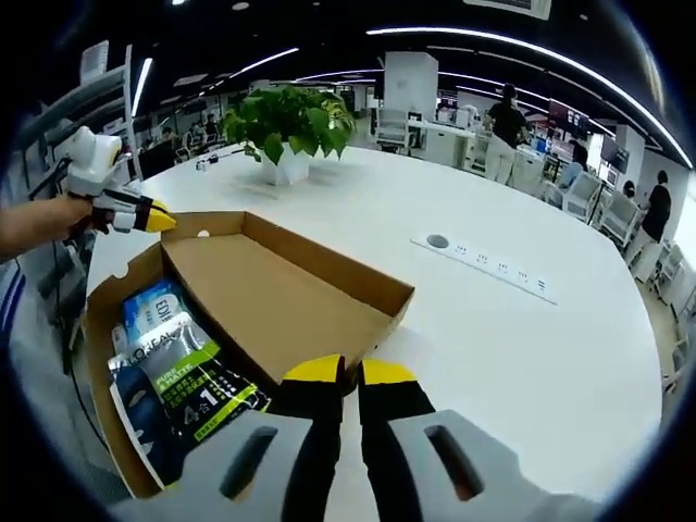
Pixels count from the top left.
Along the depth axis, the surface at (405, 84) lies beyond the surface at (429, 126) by 62.4 in.
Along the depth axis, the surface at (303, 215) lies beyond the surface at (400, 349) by 9.3 in.
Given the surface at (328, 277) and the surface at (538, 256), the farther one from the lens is the surface at (538, 256).
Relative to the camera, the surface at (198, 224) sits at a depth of 11.3 in.
